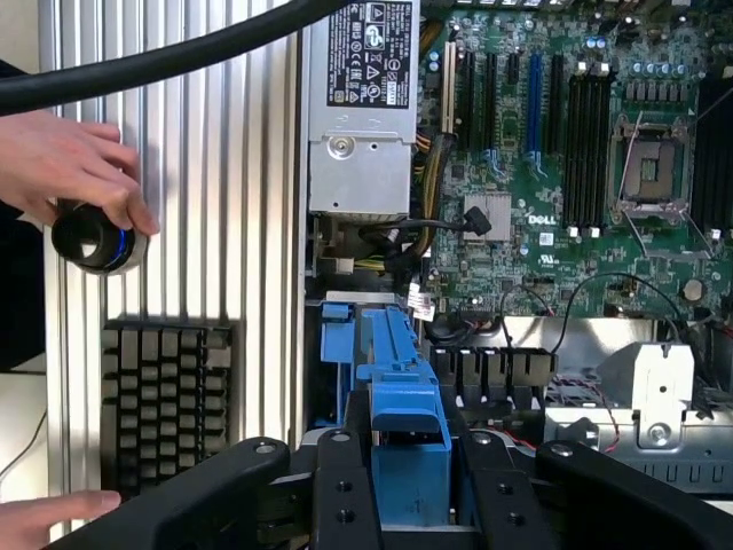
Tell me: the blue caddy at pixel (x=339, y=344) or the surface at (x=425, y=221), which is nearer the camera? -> It looks like the blue caddy at pixel (x=339, y=344) is nearer.
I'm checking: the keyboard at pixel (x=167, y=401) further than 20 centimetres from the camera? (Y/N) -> Y.
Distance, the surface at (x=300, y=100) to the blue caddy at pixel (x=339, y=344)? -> Looks like 15.7 centimetres.
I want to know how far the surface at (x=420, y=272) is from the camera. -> The depth is 38.2 centimetres.
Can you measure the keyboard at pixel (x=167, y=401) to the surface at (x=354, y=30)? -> It's about 35.7 centimetres.
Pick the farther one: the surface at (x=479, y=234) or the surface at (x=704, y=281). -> The surface at (x=704, y=281), I'd say.
